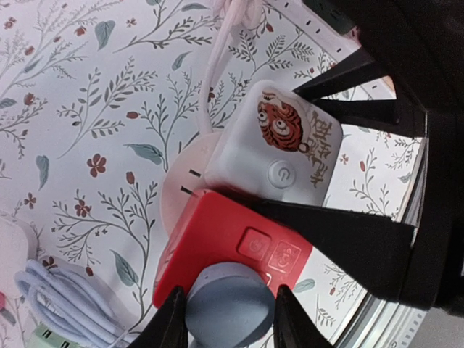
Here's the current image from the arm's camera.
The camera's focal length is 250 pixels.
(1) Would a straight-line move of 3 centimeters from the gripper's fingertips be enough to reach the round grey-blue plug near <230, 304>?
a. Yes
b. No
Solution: a.
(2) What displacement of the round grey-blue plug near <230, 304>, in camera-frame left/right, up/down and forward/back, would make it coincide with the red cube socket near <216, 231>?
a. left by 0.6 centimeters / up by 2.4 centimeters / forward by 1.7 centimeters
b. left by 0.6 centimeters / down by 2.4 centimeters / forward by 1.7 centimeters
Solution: a.
